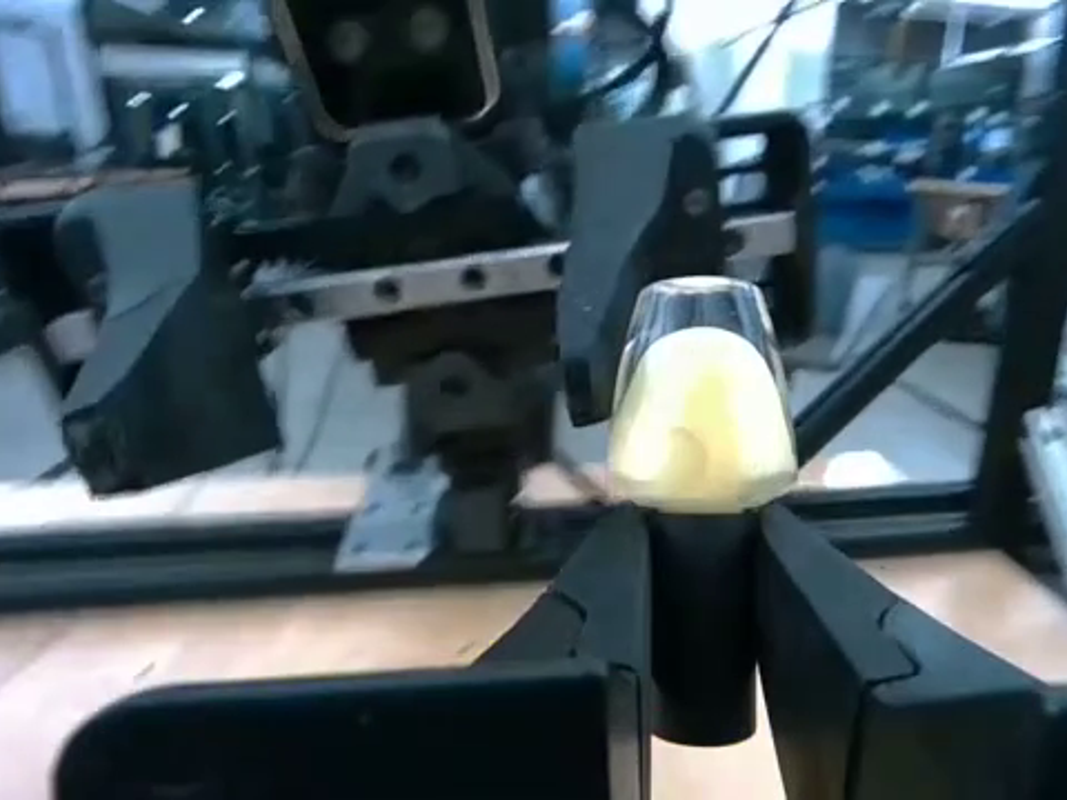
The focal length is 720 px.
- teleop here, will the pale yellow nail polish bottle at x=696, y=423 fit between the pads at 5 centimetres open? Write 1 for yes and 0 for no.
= 1
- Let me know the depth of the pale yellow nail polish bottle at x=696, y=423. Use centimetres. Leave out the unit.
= 9.3
